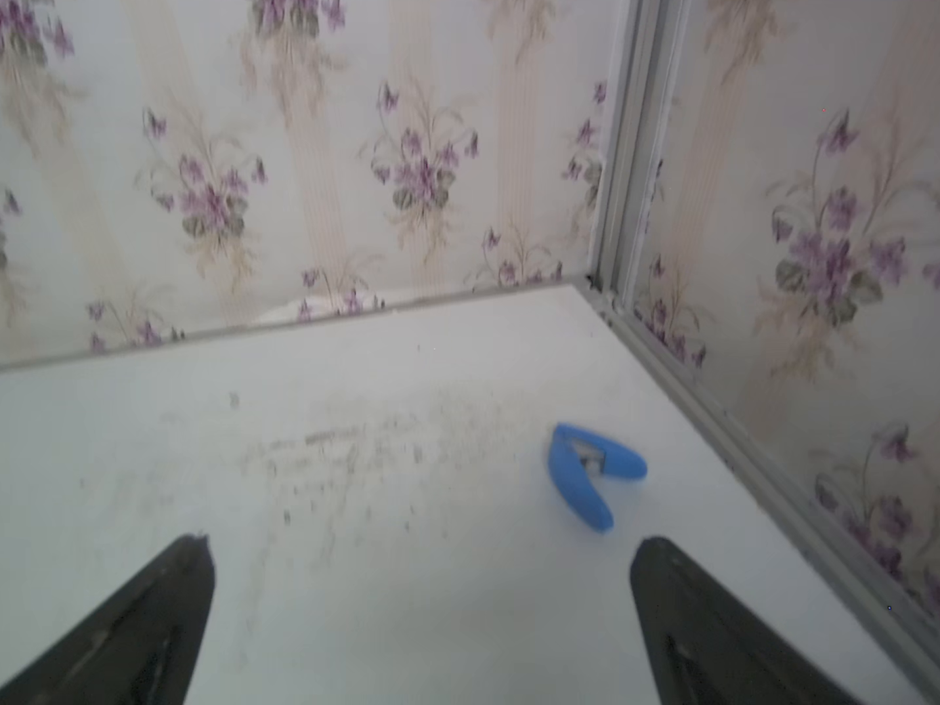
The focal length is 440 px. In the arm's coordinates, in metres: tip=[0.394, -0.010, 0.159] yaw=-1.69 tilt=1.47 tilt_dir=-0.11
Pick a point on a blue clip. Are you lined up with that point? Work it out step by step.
Blue clip: at (578, 474)
Where the gripper would land if lowered straight down: below the image
Error right in the image ≈ 0.093 m
Error up in the image ≈ 0.130 m
Image right, in the arm's axes = (cos(yaw), sin(yaw)) = (cos(-1.69), sin(-1.69)) = (-0.119, -0.993)
Image up, in the arm's axes = (-sin(yaw), cos(yaw)) = (0.993, -0.119)
Move = error right · image right + error up · image up = 0.093 · (-0.119, -0.993) + 0.130 · (0.993, -0.119) = (0.118, -0.108) m
New position = tip + move = (0.394, -0.010) + (0.118, -0.108) = (0.512, -0.118) m
Distance to move = √(0.118² + (-0.108)²) = 0.160 m
Lined up (within 0.02 m)? 0.160 ≥ 0.02, so no
